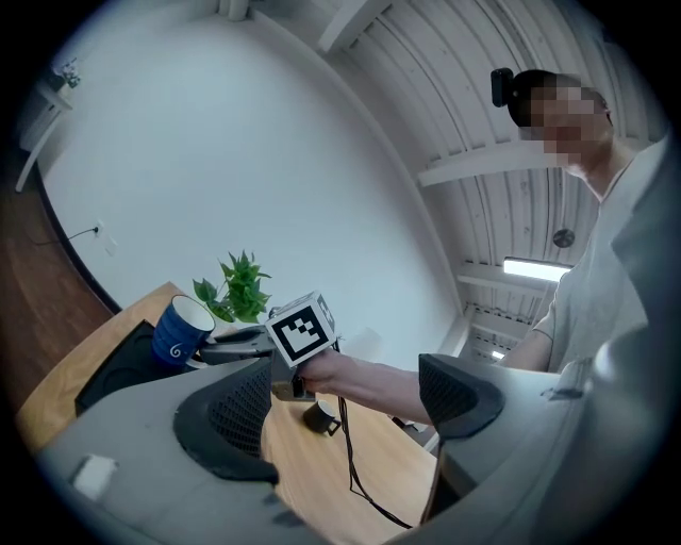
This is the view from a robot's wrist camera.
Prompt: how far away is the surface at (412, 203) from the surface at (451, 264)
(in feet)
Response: 3.3 feet

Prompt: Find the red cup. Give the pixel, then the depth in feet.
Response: red cup not found

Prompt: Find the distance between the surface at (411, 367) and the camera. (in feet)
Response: 6.5 feet

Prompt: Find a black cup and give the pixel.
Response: (319, 417)

